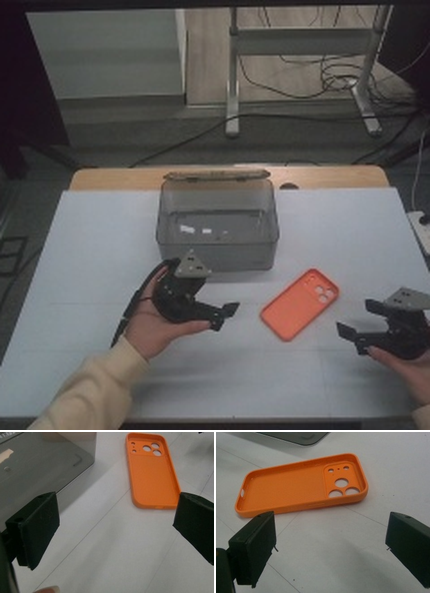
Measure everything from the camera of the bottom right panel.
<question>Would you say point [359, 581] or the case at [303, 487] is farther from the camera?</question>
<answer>the case at [303, 487]</answer>
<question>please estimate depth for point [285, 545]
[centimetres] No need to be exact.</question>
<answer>roughly 14 centimetres</answer>
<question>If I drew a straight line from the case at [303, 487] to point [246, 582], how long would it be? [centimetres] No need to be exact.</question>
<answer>roughly 13 centimetres</answer>
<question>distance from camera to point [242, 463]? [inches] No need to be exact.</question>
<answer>roughly 9 inches</answer>
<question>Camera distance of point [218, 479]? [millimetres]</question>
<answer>roughly 217 millimetres</answer>
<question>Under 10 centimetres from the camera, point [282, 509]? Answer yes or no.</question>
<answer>no</answer>
